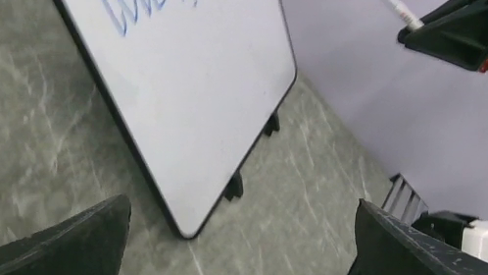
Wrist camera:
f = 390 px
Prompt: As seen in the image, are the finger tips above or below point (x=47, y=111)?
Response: below

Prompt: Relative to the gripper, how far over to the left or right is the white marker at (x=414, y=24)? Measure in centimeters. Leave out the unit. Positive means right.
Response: +15.7

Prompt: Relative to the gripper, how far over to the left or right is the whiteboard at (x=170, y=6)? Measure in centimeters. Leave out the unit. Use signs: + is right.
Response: -7.8

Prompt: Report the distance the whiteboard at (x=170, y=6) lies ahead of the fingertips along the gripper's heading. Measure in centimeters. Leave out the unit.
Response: 25.4

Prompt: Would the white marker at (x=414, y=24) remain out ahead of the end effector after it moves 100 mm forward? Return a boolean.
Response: true

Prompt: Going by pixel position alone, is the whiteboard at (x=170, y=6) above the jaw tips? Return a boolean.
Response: true

